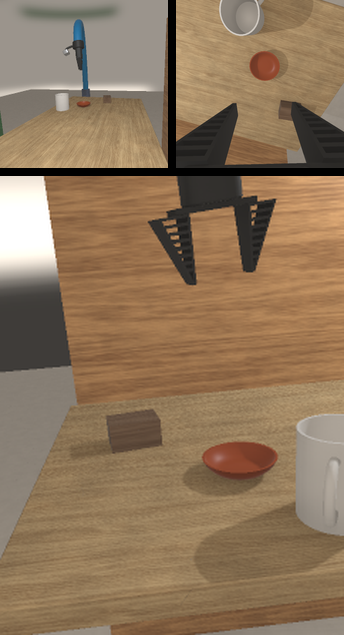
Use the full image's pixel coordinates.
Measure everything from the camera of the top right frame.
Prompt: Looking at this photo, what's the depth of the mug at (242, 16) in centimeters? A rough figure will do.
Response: 29 cm

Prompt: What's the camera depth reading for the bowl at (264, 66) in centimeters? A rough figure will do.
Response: 34 cm

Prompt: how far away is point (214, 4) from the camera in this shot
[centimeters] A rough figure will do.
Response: 29 cm

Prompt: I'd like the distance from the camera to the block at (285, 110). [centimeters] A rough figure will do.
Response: 36 cm

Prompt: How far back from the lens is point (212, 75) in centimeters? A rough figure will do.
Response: 39 cm

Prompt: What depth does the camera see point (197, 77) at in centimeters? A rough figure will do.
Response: 40 cm

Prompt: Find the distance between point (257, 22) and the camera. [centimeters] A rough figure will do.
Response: 21 cm

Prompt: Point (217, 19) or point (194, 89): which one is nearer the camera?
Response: point (217, 19)

